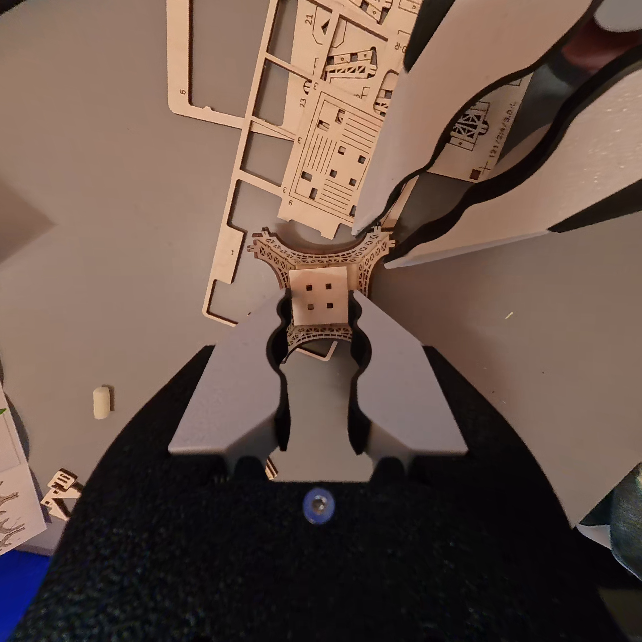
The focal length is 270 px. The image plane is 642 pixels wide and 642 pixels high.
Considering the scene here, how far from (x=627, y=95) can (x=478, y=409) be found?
0.082m

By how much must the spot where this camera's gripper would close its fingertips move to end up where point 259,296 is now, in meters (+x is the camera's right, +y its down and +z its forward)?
(-0.040, -0.001, 0.020)

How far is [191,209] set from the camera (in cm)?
15.5

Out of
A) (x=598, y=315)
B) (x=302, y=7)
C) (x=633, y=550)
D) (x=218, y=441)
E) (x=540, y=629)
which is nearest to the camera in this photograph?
(x=540, y=629)

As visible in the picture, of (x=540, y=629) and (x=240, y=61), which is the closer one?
(x=540, y=629)

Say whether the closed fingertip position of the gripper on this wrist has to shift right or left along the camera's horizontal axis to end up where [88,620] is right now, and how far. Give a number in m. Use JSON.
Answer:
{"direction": "left", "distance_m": 0.033}

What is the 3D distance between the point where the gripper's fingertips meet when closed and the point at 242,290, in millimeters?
54

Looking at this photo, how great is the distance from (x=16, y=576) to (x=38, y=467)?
0.506 ft

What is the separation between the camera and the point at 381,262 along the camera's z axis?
15.9cm

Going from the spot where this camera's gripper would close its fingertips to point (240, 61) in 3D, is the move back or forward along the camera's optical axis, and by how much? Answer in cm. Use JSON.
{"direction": "back", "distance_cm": 2.5}

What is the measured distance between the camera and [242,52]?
0.126 m

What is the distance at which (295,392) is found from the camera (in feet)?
0.656

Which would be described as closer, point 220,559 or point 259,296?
point 220,559

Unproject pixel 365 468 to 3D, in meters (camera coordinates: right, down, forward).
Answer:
(0.038, 0.123, 0.225)

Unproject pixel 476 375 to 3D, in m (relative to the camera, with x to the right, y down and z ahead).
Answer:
(0.107, 0.038, 0.185)

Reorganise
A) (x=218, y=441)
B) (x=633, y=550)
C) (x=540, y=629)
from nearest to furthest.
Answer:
(x=540, y=629)
(x=218, y=441)
(x=633, y=550)

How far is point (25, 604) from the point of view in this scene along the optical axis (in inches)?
10.61

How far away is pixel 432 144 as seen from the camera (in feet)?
0.283

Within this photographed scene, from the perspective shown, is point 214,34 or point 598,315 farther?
point 598,315

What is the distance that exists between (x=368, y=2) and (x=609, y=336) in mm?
223

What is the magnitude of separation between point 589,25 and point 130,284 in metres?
0.240

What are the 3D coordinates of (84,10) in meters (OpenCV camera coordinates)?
(-0.108, -0.142, 0.123)

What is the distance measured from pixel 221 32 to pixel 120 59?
0.170 feet

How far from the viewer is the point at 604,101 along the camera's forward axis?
0.213ft

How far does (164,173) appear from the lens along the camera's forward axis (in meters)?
0.148

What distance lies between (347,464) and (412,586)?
0.660 feet

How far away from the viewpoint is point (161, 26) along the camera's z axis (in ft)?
0.407
